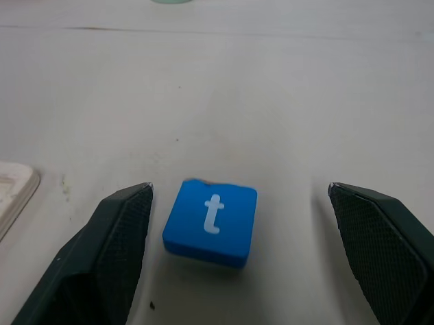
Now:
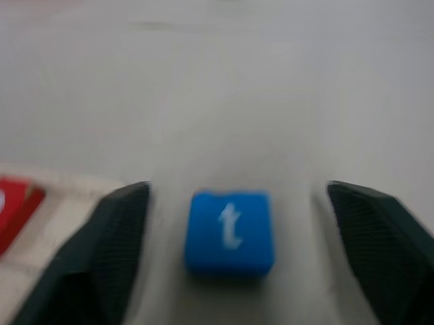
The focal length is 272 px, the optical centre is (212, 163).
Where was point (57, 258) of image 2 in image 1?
on the gripper
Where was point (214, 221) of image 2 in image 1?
moved
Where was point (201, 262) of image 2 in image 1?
moved
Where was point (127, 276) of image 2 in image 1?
on the gripper
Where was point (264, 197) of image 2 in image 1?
moved
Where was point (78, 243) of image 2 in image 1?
on the gripper
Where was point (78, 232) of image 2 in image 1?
on the gripper
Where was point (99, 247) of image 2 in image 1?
on the gripper
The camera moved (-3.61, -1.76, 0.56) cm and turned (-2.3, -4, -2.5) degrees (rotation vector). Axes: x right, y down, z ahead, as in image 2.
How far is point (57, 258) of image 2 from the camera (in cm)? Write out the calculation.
Match in image 1: it moves with the camera, so can't triangulate
Depth by eye ≈ 6.0 cm
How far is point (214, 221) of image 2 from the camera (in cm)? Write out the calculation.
Match in image 1: it moved, so can't triangulate
Depth by eye ≈ 9.5 cm
